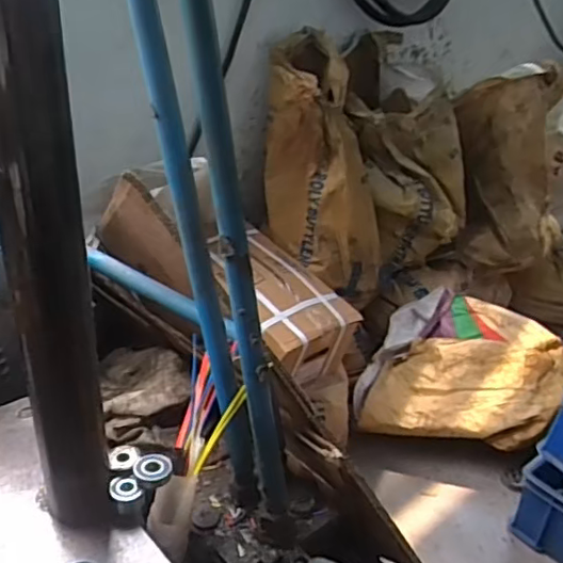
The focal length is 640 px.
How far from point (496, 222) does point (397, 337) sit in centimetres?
42.3

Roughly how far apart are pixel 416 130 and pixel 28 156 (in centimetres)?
115.5

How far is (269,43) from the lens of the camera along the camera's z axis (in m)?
1.368

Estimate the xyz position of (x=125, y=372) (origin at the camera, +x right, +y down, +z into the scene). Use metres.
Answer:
(-0.253, 0.147, 1.025)

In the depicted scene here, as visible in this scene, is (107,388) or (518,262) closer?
(107,388)

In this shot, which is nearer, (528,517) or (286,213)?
(528,517)

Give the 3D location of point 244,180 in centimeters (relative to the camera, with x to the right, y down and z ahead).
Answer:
(-8.3, -22.6, 144.6)

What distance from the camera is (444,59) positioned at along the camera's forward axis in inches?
73.11

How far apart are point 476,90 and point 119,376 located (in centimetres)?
109.2

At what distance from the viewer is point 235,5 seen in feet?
4.170

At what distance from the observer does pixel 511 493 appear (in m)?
1.320

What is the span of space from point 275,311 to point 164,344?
0.673ft

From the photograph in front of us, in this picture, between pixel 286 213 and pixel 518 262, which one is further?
pixel 518 262

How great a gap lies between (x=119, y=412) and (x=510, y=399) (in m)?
0.854

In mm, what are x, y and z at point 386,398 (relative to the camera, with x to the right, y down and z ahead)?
(227, 254, 1407)

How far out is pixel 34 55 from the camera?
41.4 cm

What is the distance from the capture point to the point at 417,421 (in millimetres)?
1349

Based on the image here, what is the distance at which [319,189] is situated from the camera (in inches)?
53.84

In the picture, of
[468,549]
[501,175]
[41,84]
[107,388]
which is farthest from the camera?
[501,175]

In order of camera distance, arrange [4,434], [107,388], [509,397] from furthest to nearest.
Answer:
[509,397] → [107,388] → [4,434]

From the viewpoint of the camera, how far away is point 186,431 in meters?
0.728

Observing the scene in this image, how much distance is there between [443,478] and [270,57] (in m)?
0.945

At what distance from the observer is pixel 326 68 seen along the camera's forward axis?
4.498 ft
